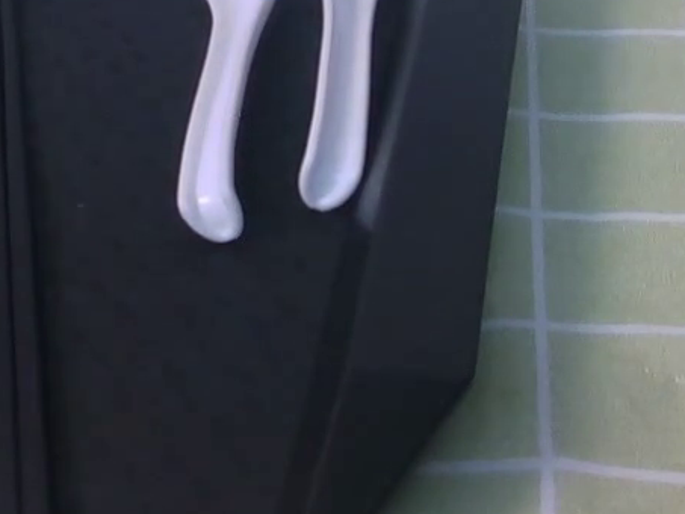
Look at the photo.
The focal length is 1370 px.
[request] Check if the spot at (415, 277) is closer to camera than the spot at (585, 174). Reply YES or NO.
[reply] YES
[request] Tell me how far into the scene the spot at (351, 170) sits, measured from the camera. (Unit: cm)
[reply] Close to 34.1 centimeters.
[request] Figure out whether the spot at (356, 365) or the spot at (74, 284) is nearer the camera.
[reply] The nearer one is the spot at (356, 365).
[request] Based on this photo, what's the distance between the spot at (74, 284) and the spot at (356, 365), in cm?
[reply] I get 9.0 centimeters.
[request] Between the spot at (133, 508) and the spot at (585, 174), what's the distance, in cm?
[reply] 14.4 centimeters or so.
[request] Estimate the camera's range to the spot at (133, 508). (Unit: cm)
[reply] Its depth is about 28.3 centimeters.
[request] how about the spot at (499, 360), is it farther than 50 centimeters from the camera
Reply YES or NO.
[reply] NO
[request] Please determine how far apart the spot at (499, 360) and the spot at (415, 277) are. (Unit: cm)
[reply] They're about 3.2 centimeters apart.
